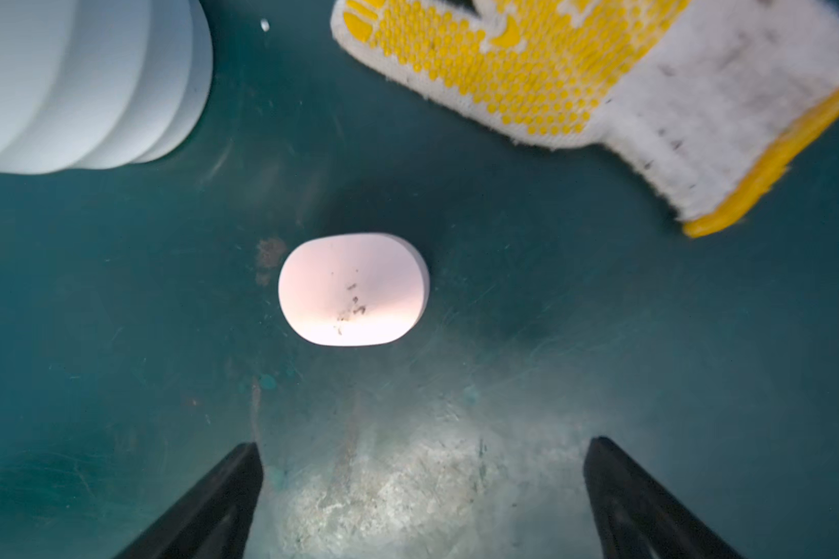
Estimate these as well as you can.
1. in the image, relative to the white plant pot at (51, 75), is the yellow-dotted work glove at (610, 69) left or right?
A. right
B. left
A.
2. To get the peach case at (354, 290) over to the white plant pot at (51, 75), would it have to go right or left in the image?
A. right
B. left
B.
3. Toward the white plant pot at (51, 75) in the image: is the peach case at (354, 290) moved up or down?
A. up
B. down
A.
